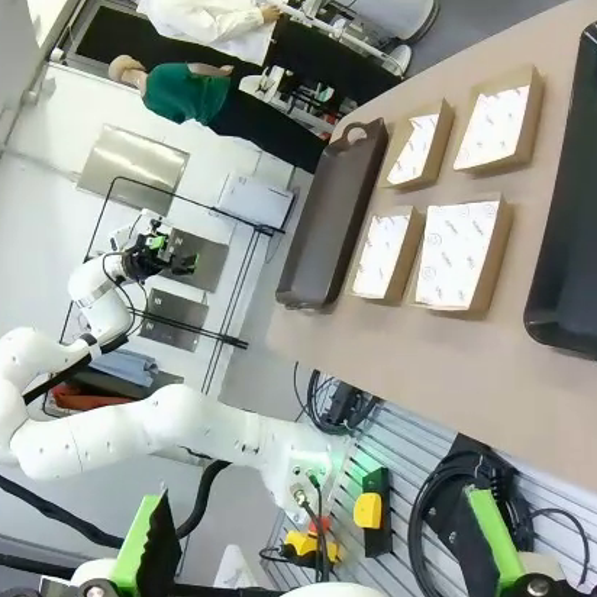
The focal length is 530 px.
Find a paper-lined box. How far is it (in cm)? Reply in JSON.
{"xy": [391, 236], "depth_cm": 77.0}
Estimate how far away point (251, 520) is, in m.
3.113
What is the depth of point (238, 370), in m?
4.343
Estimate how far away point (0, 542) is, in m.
3.772
